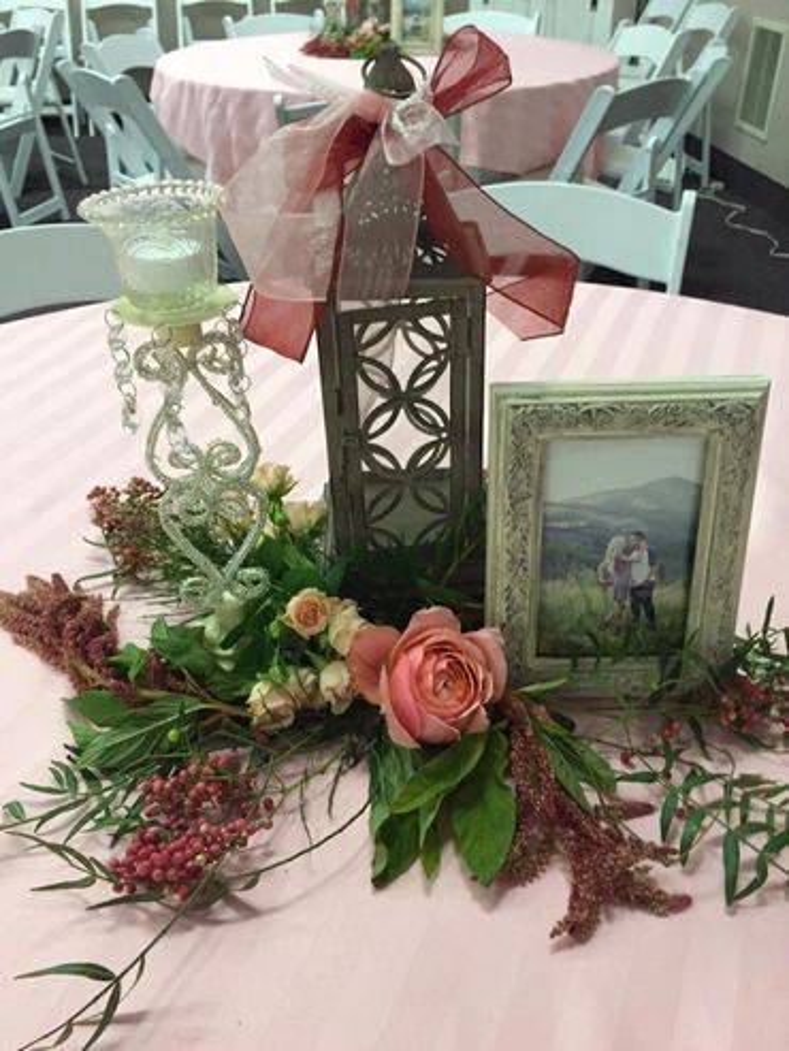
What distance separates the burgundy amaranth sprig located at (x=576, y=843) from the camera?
92.5 cm

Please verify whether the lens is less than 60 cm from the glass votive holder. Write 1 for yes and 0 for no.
0

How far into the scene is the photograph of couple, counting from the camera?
98.4 cm

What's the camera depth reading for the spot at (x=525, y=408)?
93.4 cm

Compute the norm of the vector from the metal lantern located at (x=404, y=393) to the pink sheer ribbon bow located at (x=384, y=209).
12.8 cm

